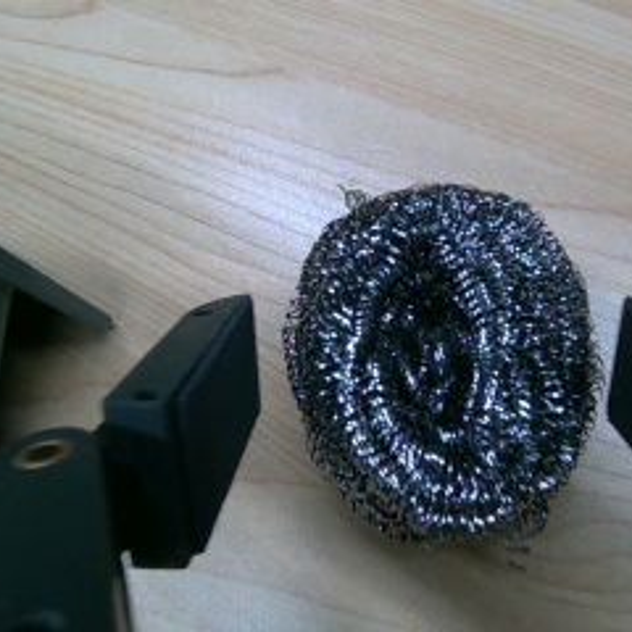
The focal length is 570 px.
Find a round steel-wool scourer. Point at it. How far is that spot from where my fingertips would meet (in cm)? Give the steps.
Where the fingertips would meet: at (434, 349), depth ≈ 11.2 cm
Round steel-wool scourer: at (443, 356), depth ≈ 9.9 cm
Forward = object depth − fingertip depth = 9.9 − 11.2 = -1.3 cm
Right of the fingertips ≈ 0.1 cm
Down from the fingertips ≈ 0.1 cm
Total distance = √(forward² + right² + down²) = √((-1.3)² + 0.1² + 0.1²) = 1.3 cm
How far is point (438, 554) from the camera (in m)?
0.122
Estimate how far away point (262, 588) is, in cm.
12.1
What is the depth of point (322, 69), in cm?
16.2
